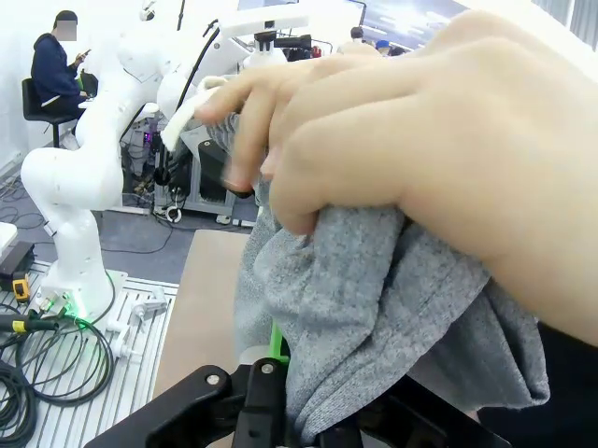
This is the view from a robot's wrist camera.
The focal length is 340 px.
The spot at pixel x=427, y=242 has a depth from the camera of seven centimetres.
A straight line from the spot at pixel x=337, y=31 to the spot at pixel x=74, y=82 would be three hundred twenty-five centimetres long.
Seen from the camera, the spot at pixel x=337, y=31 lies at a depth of three hundred ninety-one centimetres.
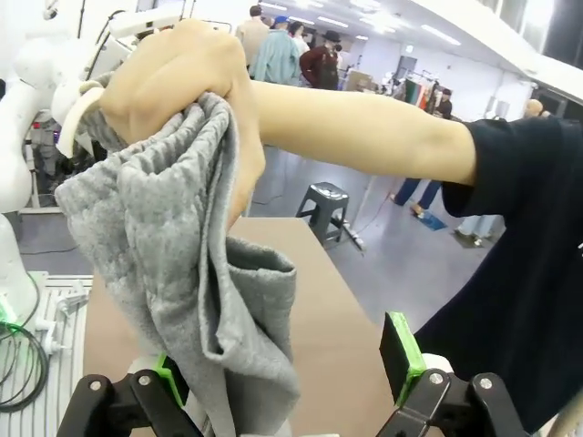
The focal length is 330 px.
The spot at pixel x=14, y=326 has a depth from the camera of fifty-four centimetres.
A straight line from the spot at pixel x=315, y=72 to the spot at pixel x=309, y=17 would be two hundred thirty-nine centimetres long.
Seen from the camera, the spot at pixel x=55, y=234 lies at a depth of one hundred eighty-two centimetres.
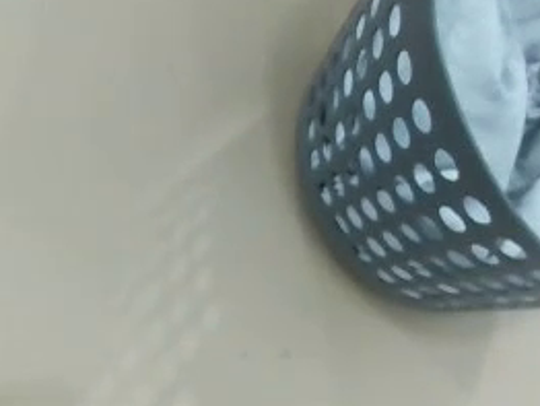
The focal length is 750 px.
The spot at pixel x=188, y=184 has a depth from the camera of forty-four centimetres.
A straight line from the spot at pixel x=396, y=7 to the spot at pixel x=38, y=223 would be twenty-three centimetres long.
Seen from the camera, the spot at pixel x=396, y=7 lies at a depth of thirty-one centimetres.
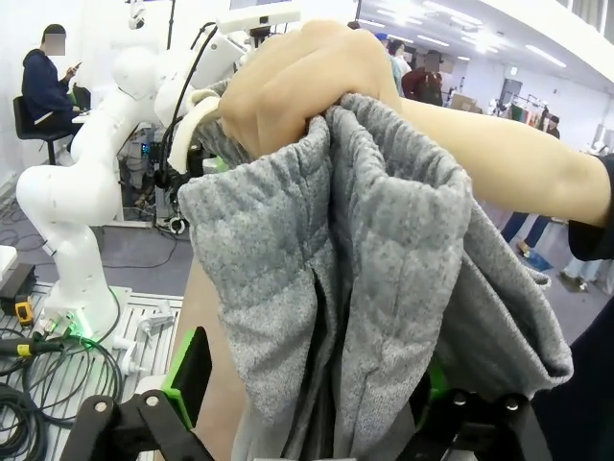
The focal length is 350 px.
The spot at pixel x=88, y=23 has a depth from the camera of two hundred sixty-five centimetres.
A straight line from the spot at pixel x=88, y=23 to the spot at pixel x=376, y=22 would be four hundred six centimetres long.
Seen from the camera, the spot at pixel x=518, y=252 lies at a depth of two hundred ninety-six centimetres.
